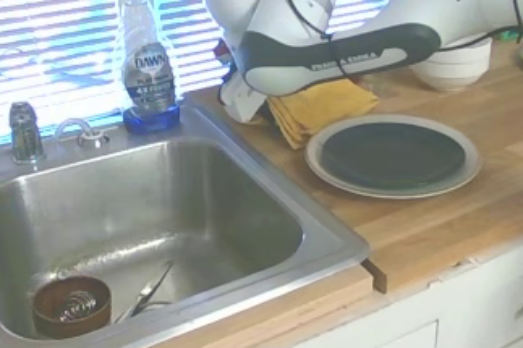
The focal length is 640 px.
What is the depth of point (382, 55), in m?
0.705
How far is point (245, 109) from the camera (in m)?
0.966
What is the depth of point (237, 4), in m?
0.821
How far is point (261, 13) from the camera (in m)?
0.793
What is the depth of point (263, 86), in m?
0.788
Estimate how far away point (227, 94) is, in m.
0.936
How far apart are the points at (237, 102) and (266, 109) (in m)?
0.097
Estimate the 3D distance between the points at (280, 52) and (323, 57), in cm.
5.3
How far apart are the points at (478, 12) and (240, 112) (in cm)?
41.4
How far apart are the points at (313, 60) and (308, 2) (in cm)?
9.7
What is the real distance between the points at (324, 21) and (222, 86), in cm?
19.7
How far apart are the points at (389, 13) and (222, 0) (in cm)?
23.4
